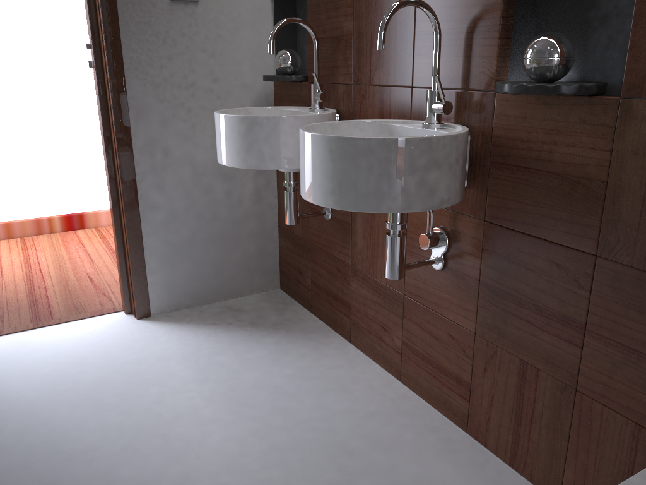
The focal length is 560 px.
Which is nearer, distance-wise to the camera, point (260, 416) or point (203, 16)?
point (260, 416)

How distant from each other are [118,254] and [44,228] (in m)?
1.52

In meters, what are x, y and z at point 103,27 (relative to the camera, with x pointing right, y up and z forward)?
(-0.79, 0.77, 2.01)

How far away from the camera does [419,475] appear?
1.45 meters

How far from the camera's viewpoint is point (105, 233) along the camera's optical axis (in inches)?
139

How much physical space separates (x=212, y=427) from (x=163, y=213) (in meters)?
0.98

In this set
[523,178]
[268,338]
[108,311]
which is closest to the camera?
[523,178]

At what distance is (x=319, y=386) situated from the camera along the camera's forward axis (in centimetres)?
185

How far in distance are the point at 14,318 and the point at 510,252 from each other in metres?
2.04

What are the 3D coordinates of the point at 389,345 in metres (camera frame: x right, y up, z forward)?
(0.23, -0.35, 1.90)

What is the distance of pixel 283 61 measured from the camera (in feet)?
7.09

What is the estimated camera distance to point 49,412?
1.72 metres

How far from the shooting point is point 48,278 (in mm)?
2800

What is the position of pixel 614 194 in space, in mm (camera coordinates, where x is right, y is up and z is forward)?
(574, 94, 1100)

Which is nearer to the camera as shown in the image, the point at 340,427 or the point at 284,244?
the point at 340,427

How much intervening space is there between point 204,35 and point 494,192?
1383 mm

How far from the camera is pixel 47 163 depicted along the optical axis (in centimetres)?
346

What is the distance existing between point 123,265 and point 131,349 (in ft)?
1.32

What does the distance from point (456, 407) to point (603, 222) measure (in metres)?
0.75

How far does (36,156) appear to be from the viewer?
3.42 metres

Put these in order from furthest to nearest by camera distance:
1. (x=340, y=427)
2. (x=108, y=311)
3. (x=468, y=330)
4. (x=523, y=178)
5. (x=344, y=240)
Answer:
(x=108, y=311) → (x=344, y=240) → (x=340, y=427) → (x=468, y=330) → (x=523, y=178)

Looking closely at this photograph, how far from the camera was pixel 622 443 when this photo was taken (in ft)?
3.84

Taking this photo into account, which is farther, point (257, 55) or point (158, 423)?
point (257, 55)
